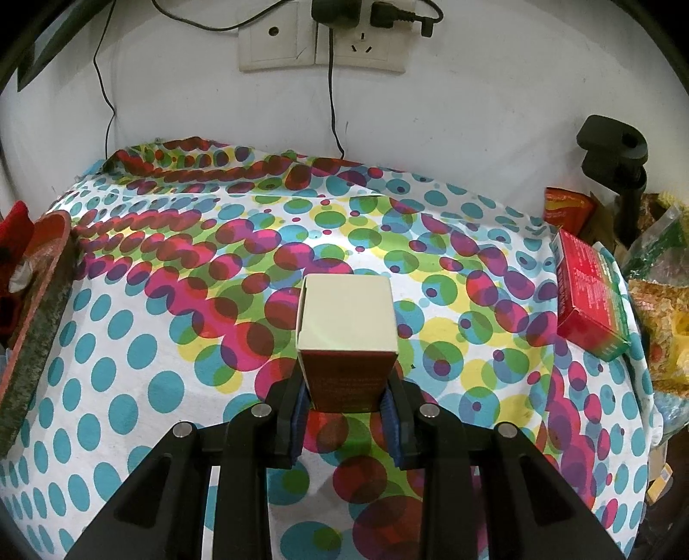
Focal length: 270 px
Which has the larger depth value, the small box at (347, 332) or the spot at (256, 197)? the spot at (256, 197)
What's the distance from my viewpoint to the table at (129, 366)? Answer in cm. roughly 11.6 centimeters
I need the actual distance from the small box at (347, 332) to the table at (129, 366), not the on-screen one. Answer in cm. roughly 13.9 centimeters
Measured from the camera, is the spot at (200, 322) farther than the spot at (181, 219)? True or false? false
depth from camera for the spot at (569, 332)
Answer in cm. roughly 13.7 centimeters
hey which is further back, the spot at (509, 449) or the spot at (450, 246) the spot at (450, 246)
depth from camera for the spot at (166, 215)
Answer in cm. roughly 20.8 centimeters
